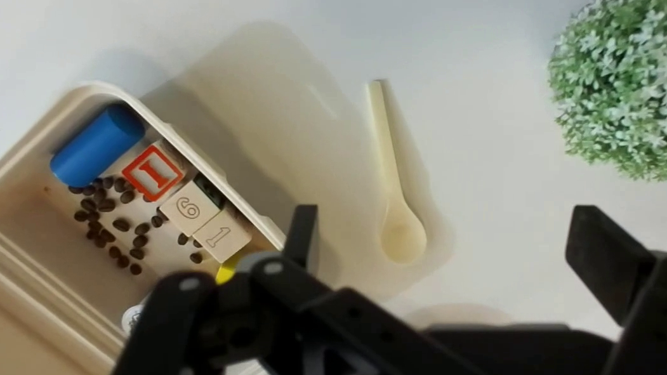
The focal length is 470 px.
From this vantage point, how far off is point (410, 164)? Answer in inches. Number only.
13.9

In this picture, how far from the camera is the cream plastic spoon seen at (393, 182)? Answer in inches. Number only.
14.1

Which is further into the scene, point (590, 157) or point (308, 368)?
point (590, 157)

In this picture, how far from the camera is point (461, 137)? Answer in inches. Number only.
13.5

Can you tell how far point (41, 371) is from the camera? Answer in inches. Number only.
14.7

